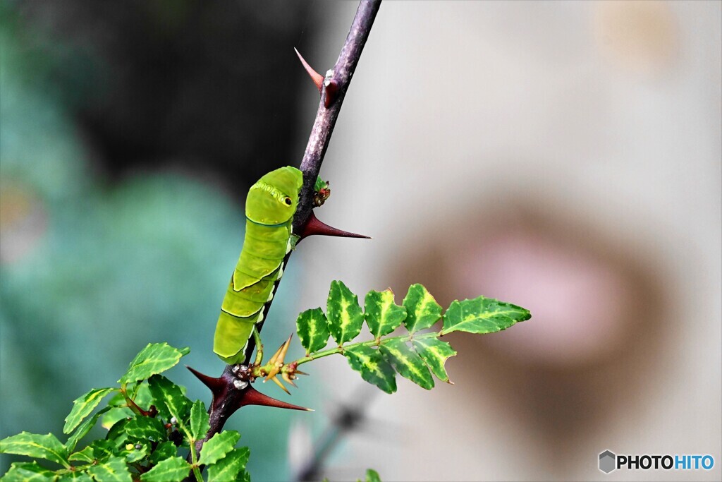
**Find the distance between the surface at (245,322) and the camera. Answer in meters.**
0.162 meters.

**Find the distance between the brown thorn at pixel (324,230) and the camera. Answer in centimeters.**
15.8 centimeters.

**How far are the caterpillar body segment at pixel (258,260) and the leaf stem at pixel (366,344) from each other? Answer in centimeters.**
2.7 centimeters.

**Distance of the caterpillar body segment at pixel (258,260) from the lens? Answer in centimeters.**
15.7 centimeters.

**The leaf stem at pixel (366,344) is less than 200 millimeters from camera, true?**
Yes.

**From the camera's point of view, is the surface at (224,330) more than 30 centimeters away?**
No.

